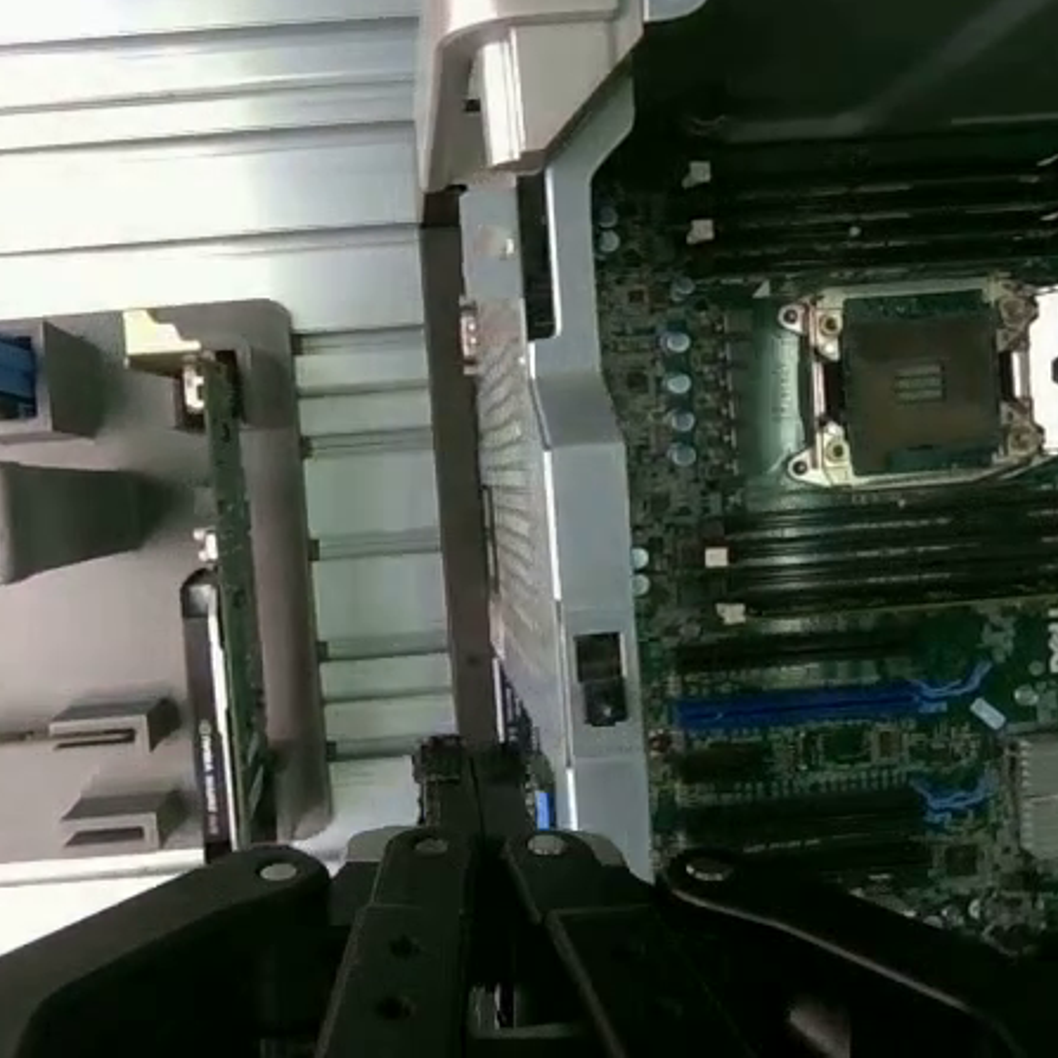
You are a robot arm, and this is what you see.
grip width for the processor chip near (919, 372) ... 5.9 cm
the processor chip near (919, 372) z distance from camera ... 34.2 cm
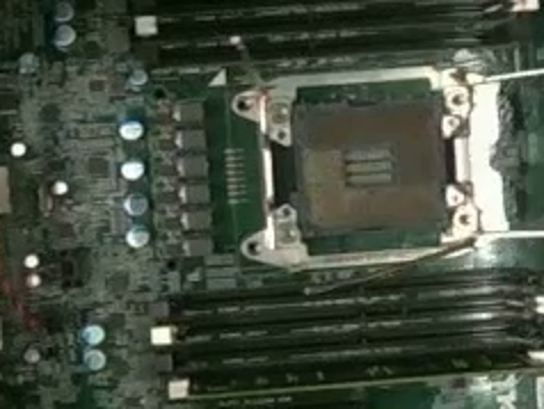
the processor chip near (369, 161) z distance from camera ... 34.9 cm
